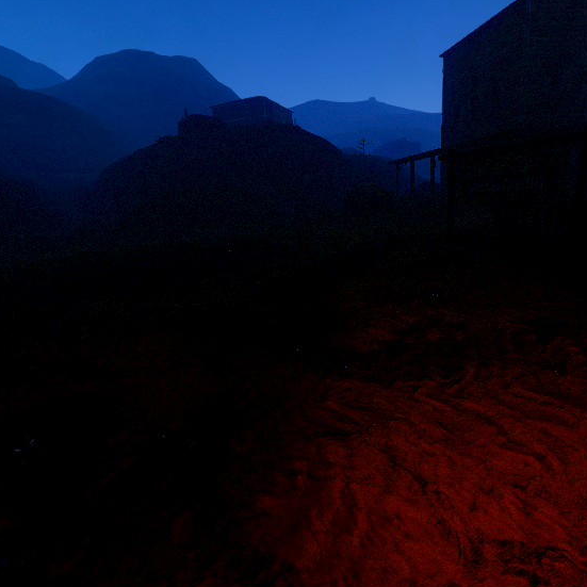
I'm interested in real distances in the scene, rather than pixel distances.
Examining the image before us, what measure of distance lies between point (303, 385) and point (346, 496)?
112 cm

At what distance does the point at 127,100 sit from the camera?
70.6 meters

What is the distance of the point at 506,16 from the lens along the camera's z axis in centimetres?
1920

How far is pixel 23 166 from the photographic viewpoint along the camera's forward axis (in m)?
43.0

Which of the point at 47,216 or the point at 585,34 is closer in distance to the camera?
the point at 585,34

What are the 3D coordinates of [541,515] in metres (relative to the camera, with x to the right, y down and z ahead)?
(1.15, 1.02, 1.57)

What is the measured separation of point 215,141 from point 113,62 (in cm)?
7014

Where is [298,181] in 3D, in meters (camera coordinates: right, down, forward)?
(0.47, -9.29, 27.86)

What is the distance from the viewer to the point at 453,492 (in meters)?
1.74

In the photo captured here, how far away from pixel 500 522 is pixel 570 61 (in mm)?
27047

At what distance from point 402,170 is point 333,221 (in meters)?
30.6

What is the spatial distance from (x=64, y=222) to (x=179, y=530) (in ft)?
98.3

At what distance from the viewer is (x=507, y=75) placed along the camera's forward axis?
64.6 feet

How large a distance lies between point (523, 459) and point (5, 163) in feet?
182

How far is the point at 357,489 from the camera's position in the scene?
1.82 metres

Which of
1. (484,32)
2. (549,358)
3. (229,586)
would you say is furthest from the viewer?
(484,32)

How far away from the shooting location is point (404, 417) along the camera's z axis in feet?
7.68

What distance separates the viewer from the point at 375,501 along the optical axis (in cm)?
176

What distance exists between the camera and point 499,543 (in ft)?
4.85

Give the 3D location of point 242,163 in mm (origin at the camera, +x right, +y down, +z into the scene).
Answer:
(-4118, -10619, 27530)

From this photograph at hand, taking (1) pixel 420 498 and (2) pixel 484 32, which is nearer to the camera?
(1) pixel 420 498

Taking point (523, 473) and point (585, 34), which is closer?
point (523, 473)

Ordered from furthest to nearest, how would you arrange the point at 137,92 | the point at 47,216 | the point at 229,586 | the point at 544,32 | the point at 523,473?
the point at 137,92, the point at 47,216, the point at 544,32, the point at 523,473, the point at 229,586
